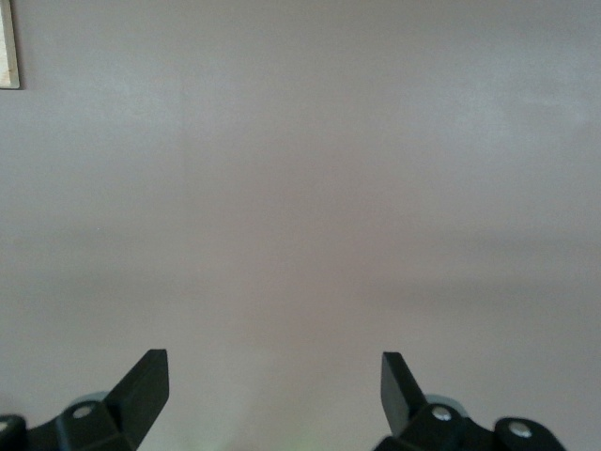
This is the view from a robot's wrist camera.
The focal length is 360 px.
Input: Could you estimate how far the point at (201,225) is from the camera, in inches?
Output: Roughly 22.0 in.
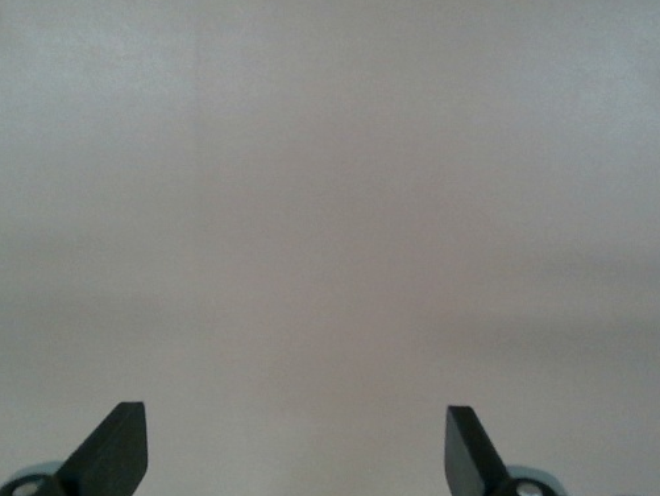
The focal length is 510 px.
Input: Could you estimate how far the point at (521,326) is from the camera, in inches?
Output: Roughly 22.0 in.
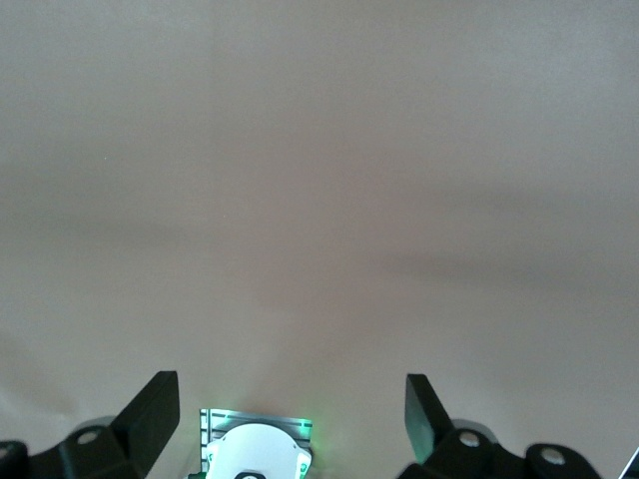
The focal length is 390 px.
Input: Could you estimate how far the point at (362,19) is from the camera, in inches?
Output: Roughly 17.0 in.
